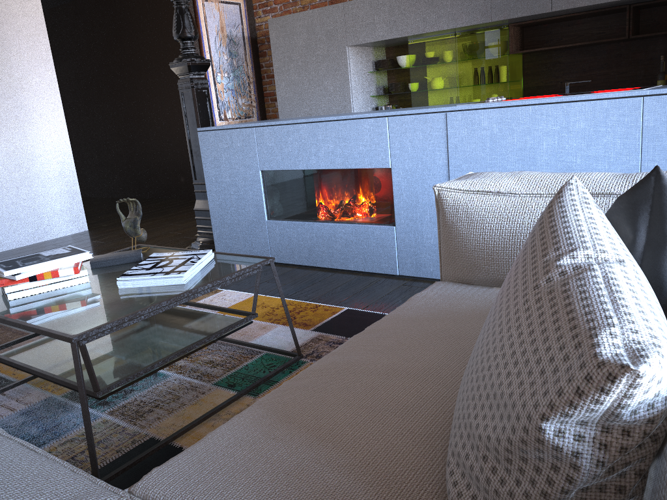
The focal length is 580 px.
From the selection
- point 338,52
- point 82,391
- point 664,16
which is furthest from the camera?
point 338,52

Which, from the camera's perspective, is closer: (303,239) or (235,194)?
(303,239)

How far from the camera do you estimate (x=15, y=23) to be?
4687 mm

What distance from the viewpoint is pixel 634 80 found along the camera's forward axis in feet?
15.6

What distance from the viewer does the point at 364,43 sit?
17.7ft

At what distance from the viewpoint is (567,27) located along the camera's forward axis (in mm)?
4938

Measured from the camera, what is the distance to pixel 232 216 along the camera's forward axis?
3.60 m

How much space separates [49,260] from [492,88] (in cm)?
424

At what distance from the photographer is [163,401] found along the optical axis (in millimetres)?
1907

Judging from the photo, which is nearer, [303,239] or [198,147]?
[303,239]

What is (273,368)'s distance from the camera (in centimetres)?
207

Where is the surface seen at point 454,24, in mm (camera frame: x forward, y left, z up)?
(4796, -1009, 1905)

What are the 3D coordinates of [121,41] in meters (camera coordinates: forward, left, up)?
(6.67, 2.45, 2.45)

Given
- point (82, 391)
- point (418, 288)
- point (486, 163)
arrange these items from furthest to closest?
point (418, 288) → point (486, 163) → point (82, 391)

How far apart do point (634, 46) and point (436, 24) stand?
1.61 meters

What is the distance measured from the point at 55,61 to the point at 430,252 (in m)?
6.71

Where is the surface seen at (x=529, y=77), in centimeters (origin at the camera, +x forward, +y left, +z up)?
(523, -178, 160)

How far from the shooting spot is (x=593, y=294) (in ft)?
1.87

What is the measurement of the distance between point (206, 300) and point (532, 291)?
2425 millimetres

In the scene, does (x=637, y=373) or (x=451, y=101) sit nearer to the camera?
(x=637, y=373)

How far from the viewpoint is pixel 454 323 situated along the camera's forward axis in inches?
51.8

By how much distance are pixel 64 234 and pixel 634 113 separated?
463cm

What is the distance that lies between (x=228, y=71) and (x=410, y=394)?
612cm
